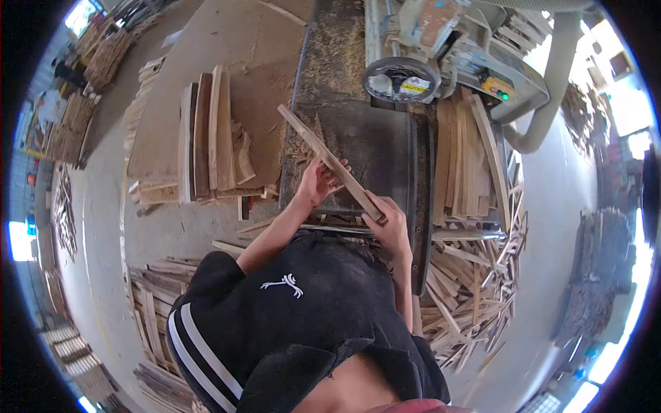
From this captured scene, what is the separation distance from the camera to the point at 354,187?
0.527m

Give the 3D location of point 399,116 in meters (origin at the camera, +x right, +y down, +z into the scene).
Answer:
(0.221, -0.282, 0.668)

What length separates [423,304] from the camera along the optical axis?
1.059 m

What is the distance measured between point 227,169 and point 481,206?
2.749 ft

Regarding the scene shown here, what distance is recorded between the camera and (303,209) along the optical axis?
0.476 meters

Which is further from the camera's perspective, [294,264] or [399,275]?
[399,275]

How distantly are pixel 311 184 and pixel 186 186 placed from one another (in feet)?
1.402

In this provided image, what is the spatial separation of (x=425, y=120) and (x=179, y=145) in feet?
2.859

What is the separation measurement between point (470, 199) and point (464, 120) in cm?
27.7

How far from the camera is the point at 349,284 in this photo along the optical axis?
0.297 meters

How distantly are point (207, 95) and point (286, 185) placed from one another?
457 mm

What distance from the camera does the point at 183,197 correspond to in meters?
0.568

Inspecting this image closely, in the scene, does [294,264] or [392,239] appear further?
[392,239]

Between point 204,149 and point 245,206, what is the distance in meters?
0.720

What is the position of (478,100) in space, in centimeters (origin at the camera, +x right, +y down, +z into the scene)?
(49.6, -33.8, 54.9)

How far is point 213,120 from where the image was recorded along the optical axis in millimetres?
585

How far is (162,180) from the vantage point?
0.614 meters

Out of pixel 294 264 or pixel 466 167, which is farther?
pixel 466 167

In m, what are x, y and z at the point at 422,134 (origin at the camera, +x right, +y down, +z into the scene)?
(0.291, -0.212, 0.644)

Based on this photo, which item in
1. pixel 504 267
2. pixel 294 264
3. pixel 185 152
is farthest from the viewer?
pixel 504 267

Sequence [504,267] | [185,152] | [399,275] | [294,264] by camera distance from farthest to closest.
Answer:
[504,267] > [185,152] > [399,275] > [294,264]

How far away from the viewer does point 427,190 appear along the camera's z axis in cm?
63.6

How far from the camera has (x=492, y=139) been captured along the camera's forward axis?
57.1cm
